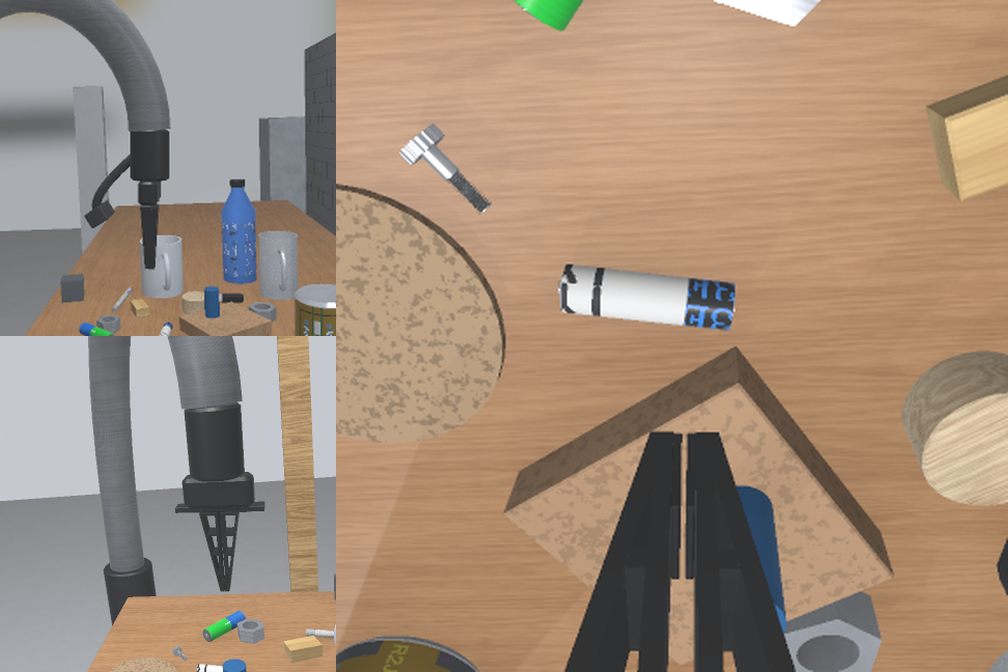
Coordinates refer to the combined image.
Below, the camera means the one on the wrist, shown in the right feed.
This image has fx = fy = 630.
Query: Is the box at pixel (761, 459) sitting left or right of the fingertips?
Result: I'd say right.
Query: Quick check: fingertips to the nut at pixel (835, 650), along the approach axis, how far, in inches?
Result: 3.3in forward.
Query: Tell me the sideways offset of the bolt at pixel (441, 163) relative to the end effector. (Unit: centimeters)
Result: Close to 6.5cm to the left.
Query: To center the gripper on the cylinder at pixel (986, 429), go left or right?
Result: Right, as far as I can tell.
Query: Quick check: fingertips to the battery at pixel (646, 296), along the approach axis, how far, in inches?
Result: 3.5in in the pointing direction.
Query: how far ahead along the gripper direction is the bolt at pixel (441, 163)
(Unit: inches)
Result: About 3.8in.
